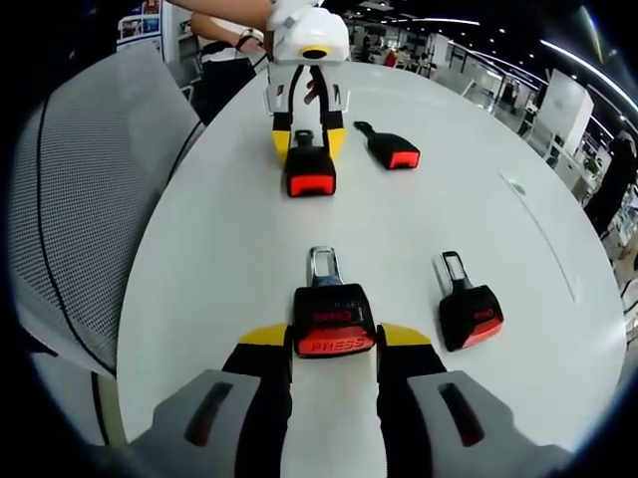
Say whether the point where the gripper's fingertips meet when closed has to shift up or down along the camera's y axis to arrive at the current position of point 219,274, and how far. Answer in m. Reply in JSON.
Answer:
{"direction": "up", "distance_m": 0.031}

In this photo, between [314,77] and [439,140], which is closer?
[314,77]

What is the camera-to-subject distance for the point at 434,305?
6.01 inches

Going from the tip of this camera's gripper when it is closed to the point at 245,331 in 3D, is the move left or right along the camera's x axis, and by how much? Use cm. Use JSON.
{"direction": "left", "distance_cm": 6.1}

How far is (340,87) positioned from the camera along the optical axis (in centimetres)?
19.8

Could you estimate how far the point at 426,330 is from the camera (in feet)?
0.46

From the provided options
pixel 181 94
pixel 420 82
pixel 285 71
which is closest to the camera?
pixel 285 71

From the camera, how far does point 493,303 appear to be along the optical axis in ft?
0.39

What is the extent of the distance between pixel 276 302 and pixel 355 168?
0.619 feet

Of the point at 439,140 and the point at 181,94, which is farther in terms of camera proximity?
the point at 439,140

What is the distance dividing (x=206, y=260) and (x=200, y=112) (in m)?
1.75

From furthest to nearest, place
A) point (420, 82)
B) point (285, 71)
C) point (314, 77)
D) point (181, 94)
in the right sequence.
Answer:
point (420, 82)
point (181, 94)
point (314, 77)
point (285, 71)

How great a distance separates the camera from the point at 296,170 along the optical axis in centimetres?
19.9

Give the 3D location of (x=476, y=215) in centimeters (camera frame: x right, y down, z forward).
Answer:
(19.5, -2.8, 22.3)

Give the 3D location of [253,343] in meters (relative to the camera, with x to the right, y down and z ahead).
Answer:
(-0.033, 0.048, 0.084)

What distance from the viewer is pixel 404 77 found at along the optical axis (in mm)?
871

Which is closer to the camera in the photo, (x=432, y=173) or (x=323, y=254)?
(x=323, y=254)

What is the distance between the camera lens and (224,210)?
0.20m

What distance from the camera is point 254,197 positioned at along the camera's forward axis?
21.6cm

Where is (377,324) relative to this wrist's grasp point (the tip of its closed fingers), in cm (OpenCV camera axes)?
(3.4, 0.2, 1.8)

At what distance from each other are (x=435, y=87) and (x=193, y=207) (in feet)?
4.12

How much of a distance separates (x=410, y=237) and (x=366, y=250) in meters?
0.05

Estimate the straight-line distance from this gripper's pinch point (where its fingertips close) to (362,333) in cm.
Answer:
2.0

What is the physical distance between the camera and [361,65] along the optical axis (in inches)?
40.71

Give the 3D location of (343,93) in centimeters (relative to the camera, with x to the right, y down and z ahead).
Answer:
(2.1, -16.7, 20.3)

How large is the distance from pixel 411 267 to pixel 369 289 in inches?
1.79
